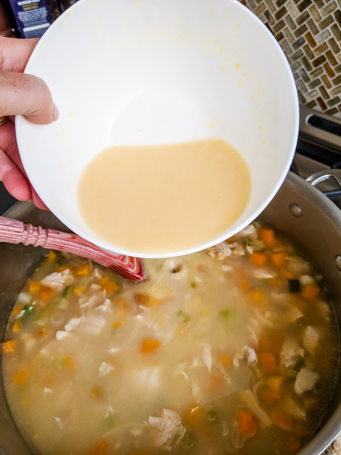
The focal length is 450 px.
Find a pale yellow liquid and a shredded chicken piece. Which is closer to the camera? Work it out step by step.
Pale yellow liquid: pixel (164, 195), depth ≈ 29.1 cm
Shredded chicken piece: pixel (167, 429), depth ≈ 33.6 cm
Depths: 29.1 < 33.6
Closer to the camera: pale yellow liquid
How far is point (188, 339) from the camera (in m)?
0.37
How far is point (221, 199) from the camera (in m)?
0.29
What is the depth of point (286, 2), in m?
0.37
